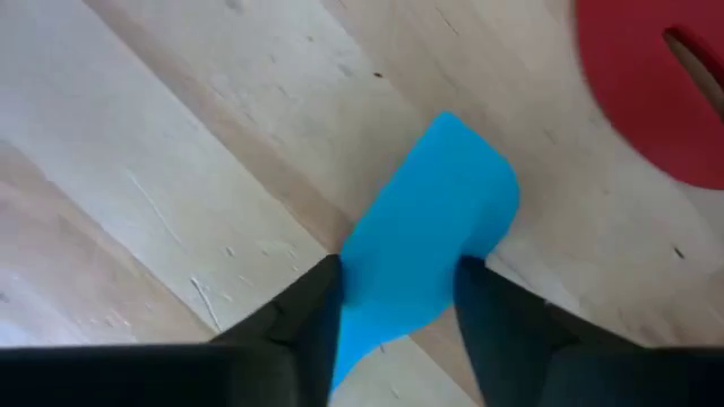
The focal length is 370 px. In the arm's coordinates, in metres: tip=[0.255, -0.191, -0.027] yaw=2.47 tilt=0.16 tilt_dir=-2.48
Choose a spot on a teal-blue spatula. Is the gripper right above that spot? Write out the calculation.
Teal-blue spatula: pixel (436, 209)
Spot straight below the gripper: (399, 270)
Error right in the picture ≈ 0.010 m
Error up in the picture ≈ 0.019 m
Picture right, in the arm's axes = (cos(yaw), sin(yaw)) = (cos(2.47), sin(2.47)) = (-0.783, 0.622)
Picture up, in the arm's axes = (-sin(yaw), cos(yaw)) = (-0.622, -0.783)
Move = error right × picture right + error up × picture up = 0.010 × (-0.783, 0.622) + 0.019 × (-0.622, -0.783) = (-0.020, -0.009) m
Target = tip + move = (0.255, -0.191) + (-0.020, -0.009) = (0.235, -0.200) m
Distance to move = √((-0.020)² + (-0.009)²) = 0.022 m
Lined up (within 0.02 m)? 0.022 ≥ 0.02, so no
